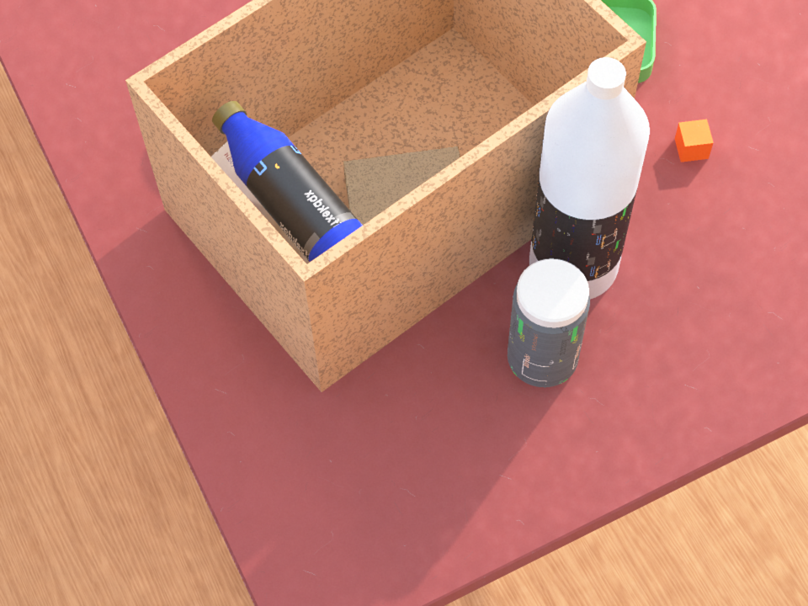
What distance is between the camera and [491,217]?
138.6 cm

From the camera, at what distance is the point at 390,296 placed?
1363 mm

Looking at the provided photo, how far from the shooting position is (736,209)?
4.935 ft

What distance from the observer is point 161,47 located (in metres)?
1.608

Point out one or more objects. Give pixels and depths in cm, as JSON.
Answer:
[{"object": "cube", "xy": [693, 140], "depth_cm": 150.8}, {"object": "jar", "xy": [548, 322], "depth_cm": 129.8}]

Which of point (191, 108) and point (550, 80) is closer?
point (191, 108)

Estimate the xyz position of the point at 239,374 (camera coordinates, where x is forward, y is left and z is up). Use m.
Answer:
(1.428, 0.156, -0.068)

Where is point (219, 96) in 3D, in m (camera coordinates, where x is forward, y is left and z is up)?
(1.412, 0.174, 0.194)

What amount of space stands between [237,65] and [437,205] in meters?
0.253

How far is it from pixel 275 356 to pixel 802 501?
114.1cm

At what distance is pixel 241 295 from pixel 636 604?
3.311ft

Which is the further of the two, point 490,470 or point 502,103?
point 502,103

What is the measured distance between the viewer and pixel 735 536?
2256mm

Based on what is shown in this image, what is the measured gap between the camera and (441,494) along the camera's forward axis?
136.9cm

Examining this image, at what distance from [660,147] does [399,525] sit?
48.4cm

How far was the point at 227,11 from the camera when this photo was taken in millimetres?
1629

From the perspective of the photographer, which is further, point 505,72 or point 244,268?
point 505,72

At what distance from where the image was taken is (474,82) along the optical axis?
1.577 metres
